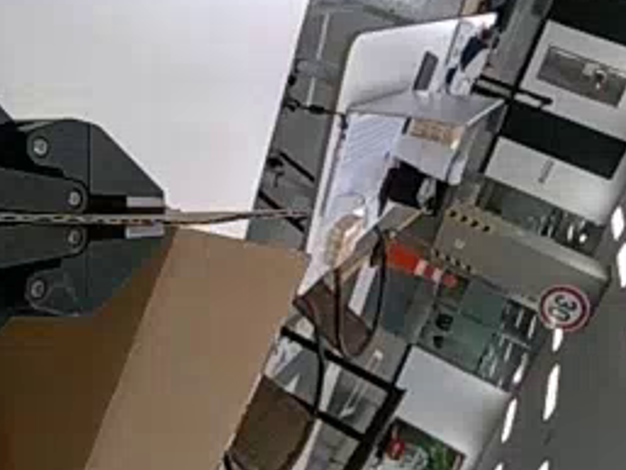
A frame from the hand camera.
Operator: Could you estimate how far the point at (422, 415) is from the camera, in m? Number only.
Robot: 10.26
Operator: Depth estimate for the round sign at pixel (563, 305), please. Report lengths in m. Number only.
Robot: 4.61
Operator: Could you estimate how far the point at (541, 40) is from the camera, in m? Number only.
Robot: 9.18
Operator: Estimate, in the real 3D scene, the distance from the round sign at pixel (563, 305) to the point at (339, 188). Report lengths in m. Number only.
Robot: 4.22
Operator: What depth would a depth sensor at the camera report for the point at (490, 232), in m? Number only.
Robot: 7.97
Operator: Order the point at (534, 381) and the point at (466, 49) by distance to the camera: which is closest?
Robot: point at (466, 49)
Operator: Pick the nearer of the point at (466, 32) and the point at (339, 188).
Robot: point at (339, 188)
